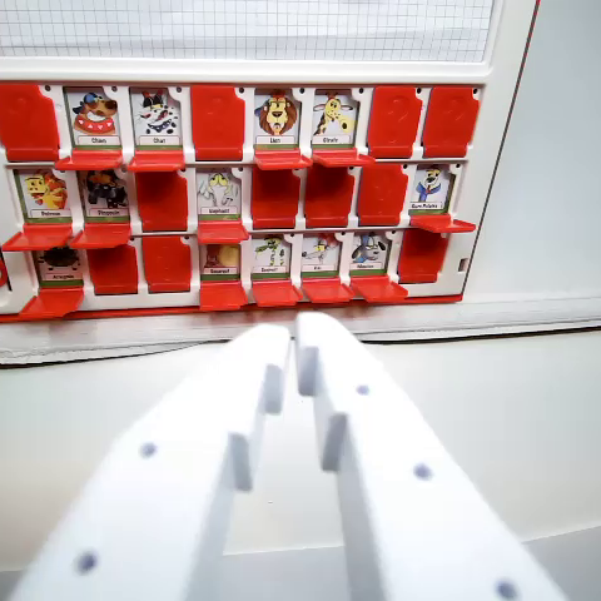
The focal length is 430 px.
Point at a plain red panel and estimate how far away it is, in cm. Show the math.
Position in the image: (217, 122)
Opposite edges: (192, 122), (244, 122)
Size in the image = 244 - 192 = 52 px
Physical size ≈ 2.8 cm
Distance = focal length × physical size / size in the image = 430 × 2.8 / 52 = 23.2 cm
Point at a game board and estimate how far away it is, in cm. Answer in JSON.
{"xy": [217, 301], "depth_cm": 25.8}
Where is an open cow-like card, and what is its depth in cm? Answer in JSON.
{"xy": [157, 115], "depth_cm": 22.9}
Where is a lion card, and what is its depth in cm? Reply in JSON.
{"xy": [276, 118], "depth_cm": 23.5}
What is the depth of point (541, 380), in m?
0.296
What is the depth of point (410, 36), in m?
0.219
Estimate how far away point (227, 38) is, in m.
0.211
